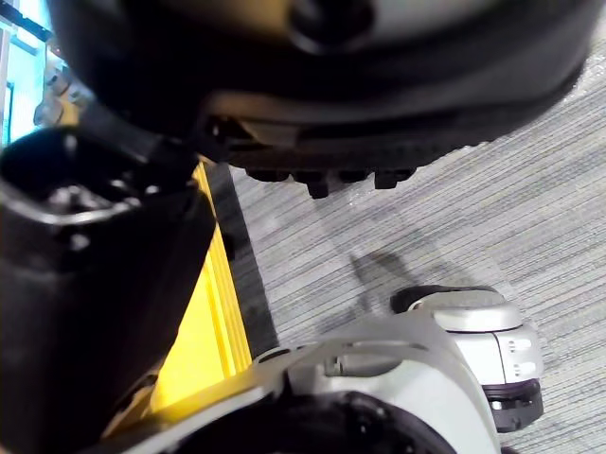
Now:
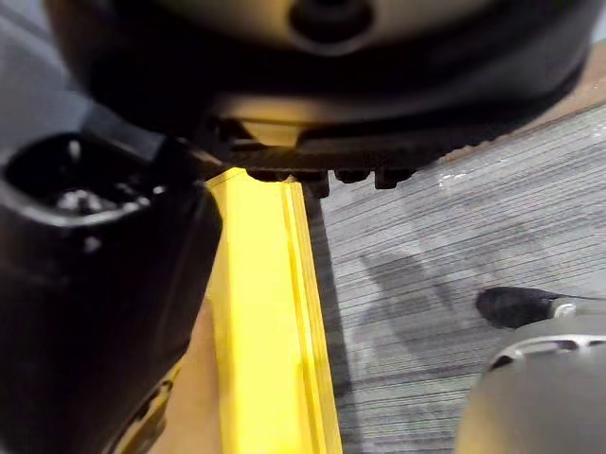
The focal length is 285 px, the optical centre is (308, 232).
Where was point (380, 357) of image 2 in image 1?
hidden
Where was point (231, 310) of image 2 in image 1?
hidden
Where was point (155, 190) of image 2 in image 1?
on the gripper
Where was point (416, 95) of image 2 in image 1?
on the gripper
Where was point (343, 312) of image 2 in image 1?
[280, 334]
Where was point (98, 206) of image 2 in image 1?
on the gripper
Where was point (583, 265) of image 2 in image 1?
[466, 259]
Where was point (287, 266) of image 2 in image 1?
[211, 302]
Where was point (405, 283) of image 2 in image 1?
[330, 297]
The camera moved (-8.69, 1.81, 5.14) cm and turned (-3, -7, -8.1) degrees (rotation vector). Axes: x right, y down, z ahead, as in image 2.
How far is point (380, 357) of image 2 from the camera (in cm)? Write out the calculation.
Same point in image 1: hidden, so can't triangulate
Depth by eye: about 56.0 cm
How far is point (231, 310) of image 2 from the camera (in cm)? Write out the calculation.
Same point in image 1: hidden, so can't triangulate
Depth by eye: about 51.3 cm
